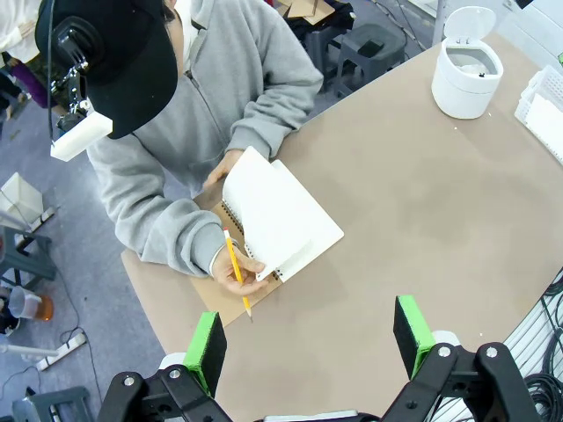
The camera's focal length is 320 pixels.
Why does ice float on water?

Ice floats because water expands as it freezes, making ice less dense than liquid water.

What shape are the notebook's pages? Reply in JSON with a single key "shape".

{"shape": "rectangular"}

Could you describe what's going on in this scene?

A person in a grey hoodie and a dark cap sits at a brown-topped table, handling a spiral notebook and a yellow pencil. Two black gripper fingers with green pads reach in from the bottom of the view. Stools, cables and other odds and ends are scattered on the grey floor behind.

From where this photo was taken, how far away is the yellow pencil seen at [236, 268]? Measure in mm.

508 millimeters

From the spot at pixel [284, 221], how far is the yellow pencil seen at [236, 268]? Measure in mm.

135 millimeters

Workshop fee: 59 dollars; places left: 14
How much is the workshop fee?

59 dollars

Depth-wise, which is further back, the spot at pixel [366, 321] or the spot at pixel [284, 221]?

the spot at pixel [284, 221]

